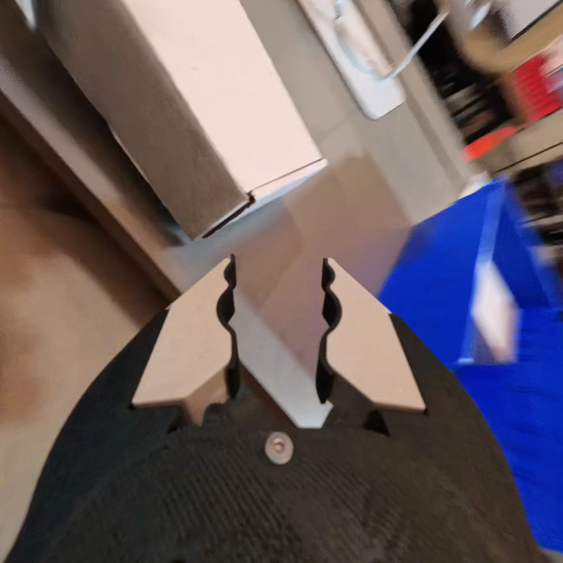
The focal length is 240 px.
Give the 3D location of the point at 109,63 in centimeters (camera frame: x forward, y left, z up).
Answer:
(11.2, 8.0, 10.2)

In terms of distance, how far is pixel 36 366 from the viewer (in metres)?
0.16

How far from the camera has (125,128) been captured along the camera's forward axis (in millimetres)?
129

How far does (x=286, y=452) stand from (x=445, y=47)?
245.1 cm

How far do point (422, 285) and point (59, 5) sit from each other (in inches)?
11.37

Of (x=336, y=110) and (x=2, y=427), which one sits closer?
(x=2, y=427)

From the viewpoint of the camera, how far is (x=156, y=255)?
0.15 metres

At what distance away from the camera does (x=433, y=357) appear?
74 millimetres

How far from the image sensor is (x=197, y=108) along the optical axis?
0.11 meters

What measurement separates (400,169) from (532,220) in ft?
16.03

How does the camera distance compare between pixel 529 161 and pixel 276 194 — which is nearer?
pixel 276 194

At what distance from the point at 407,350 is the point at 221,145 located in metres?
0.12

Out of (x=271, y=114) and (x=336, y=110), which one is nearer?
(x=271, y=114)

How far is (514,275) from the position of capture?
342mm

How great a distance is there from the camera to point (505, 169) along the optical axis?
4310mm

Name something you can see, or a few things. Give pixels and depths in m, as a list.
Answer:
- box (210, 84): 0.119 m

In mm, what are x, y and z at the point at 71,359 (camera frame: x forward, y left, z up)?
(175, 152, -56)

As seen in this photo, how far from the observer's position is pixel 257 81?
14.5 centimetres
